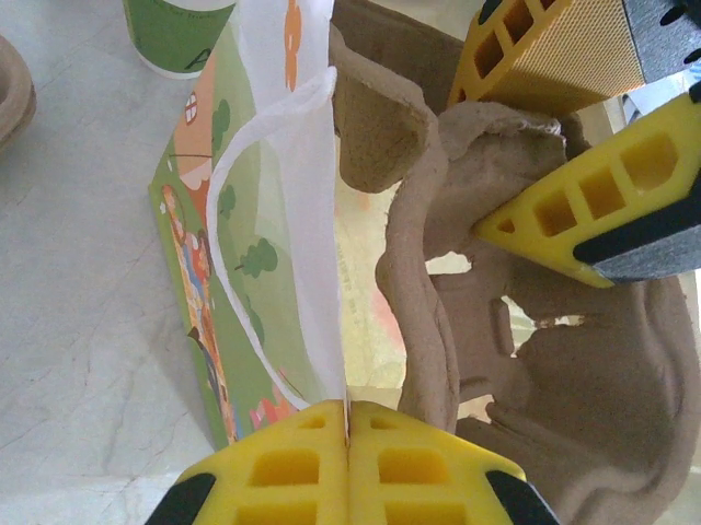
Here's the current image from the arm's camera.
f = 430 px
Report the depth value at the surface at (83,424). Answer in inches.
In this image, the depth of the surface at (83,424) is roughly 10.9 in.
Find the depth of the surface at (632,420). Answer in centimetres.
Along the camera's viewing axis, the surface at (632,420) is 12.6 cm out.
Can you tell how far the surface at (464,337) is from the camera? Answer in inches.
In camera coordinates, the surface at (464,337) has a depth of 5.7 in.
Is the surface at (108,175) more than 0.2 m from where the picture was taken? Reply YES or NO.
YES
